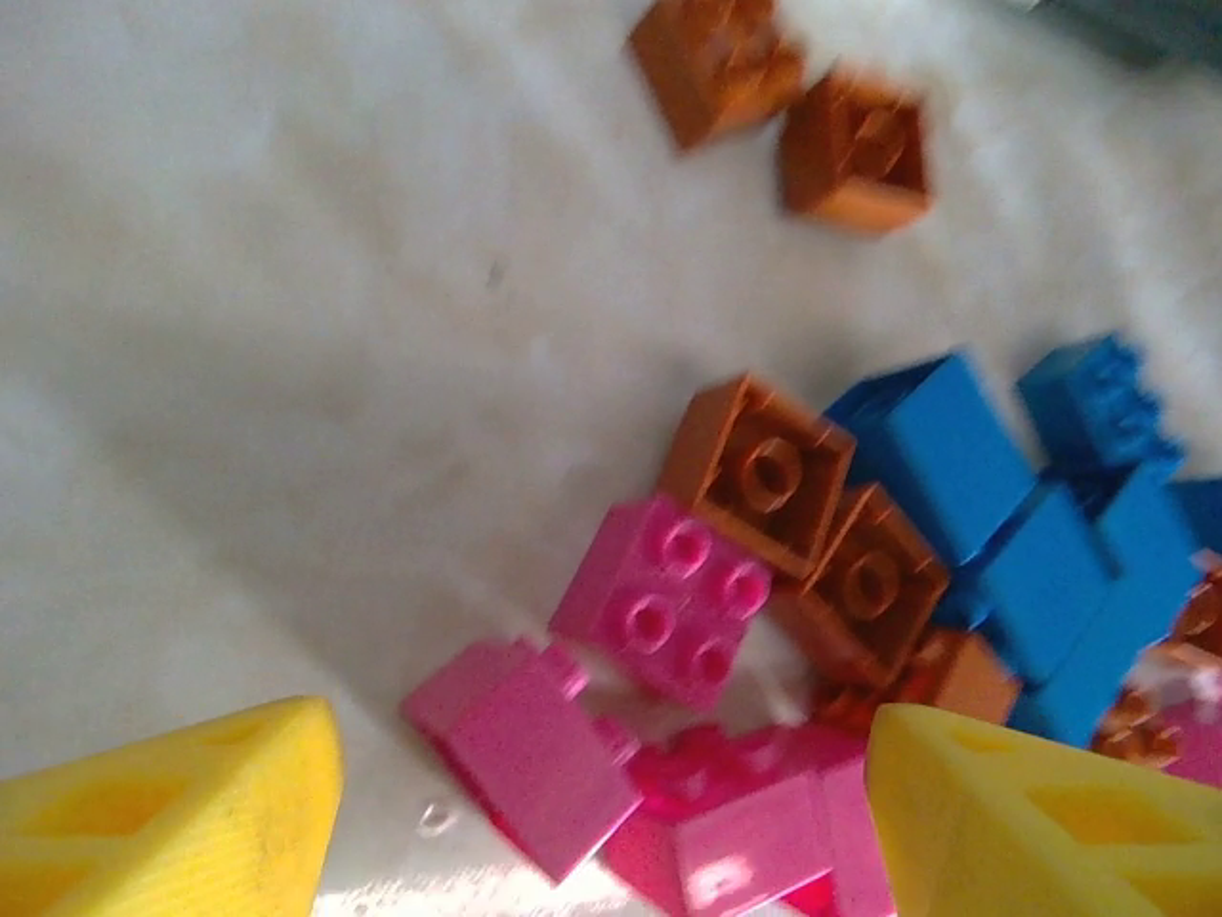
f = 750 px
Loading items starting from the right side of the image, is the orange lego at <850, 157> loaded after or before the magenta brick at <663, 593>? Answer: before
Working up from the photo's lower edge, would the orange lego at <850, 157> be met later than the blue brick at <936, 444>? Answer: yes
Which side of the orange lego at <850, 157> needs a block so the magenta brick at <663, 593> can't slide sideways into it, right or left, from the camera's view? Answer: left
